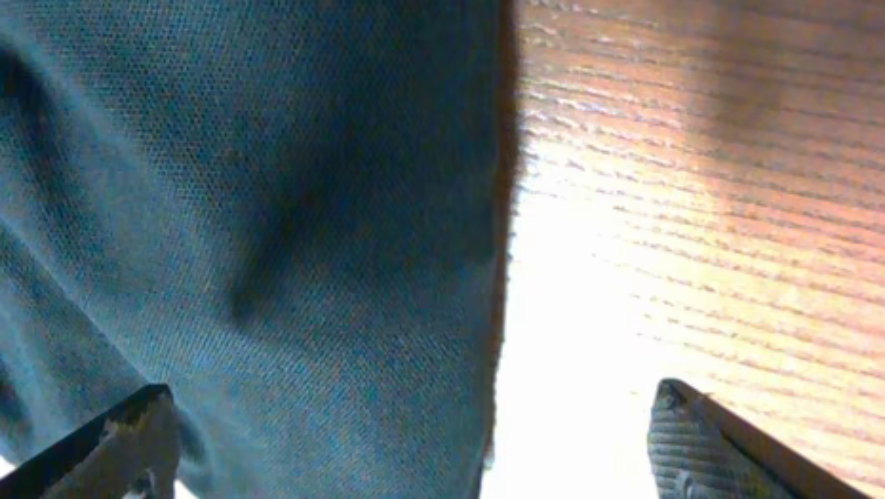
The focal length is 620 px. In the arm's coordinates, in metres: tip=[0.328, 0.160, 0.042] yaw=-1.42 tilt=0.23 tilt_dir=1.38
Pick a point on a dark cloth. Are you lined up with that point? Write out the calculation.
Dark cloth: at (151, 130)
Where the gripper would land: (449, 311)
Error right in the picture ≈ -0.056 m
Error up in the picture ≈ 0.040 m
Picture right, in the arm's axes = (cos(yaw), sin(yaw)) = (cos(-1.42), sin(-1.42)) = (0.150, -0.989)
Picture up, in the arm's axes = (-sin(yaw), cos(yaw)) = (0.989, 0.150)
Move = error right × picture right + error up × picture up = -0.056 × (0.150, -0.989) + 0.040 × (0.989, 0.150) = (0.031, 0.061) m
Target = tip + move = (0.328, 0.160) + (0.031, 0.061) = (0.359, 0.221) m
Distance to move = √(0.031² + 0.061²) = 0.068 m
Lined up (within 0.02 m)? 0.068 ≥ 0.02, so no
